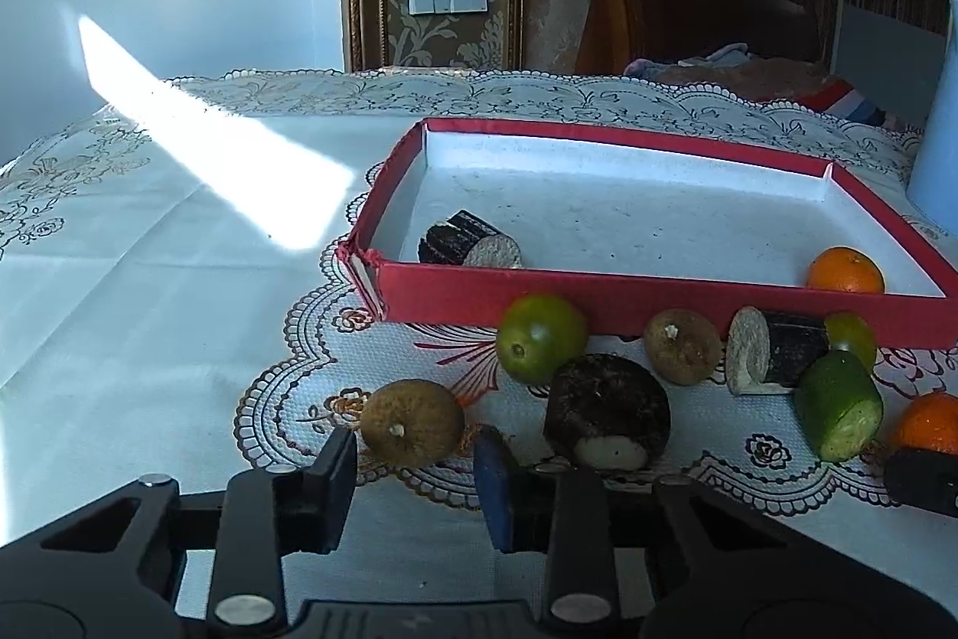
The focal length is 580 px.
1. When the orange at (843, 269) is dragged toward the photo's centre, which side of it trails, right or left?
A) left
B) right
B
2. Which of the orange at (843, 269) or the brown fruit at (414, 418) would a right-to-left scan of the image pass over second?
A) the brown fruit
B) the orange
A
